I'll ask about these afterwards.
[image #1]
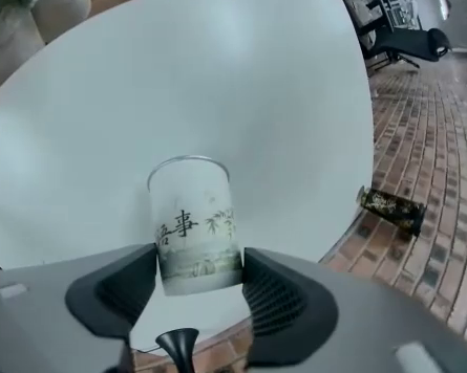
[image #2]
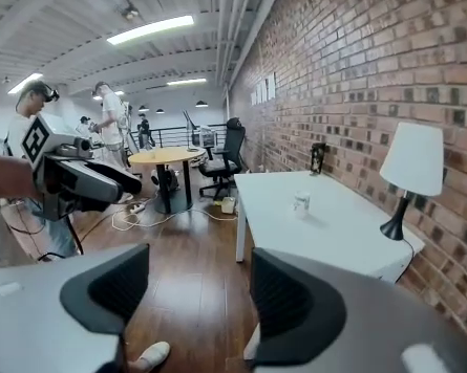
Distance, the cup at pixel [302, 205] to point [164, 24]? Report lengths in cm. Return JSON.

{"estimate_cm": 243.1}

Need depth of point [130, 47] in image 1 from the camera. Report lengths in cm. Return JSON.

{"estimate_cm": 9.4}

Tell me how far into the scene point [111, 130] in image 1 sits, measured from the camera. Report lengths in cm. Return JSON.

{"estimate_cm": 11.3}

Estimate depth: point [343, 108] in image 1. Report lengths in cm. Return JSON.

{"estimate_cm": 26.4}

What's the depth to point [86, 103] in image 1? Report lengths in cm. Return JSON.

{"estimate_cm": 9.2}

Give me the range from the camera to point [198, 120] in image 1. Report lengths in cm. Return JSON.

{"estimate_cm": 15.1}

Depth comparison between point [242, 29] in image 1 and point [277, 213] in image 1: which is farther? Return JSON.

{"estimate": "point [277, 213] in image 1"}

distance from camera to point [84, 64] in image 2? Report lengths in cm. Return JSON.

{"estimate_cm": 207.5}

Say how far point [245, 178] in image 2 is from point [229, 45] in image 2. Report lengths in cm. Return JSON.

{"estimate_cm": 301.5}

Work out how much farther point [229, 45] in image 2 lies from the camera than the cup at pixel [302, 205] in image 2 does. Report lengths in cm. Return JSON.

{"estimate_cm": 181.8}

